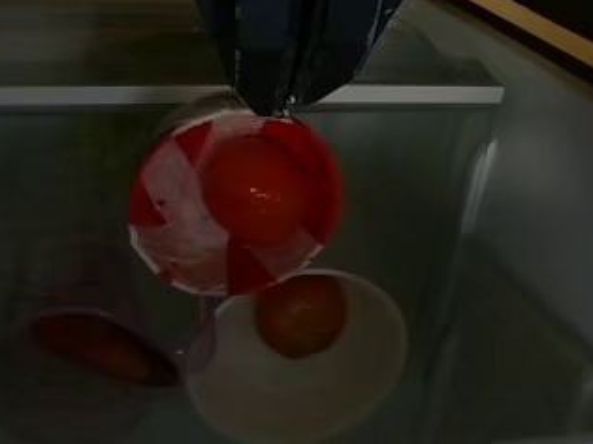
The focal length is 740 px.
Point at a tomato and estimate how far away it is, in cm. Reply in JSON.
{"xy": [298, 313], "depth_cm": 53.7}
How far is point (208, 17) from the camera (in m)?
0.08
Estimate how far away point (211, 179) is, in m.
0.49
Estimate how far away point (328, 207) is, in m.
0.48
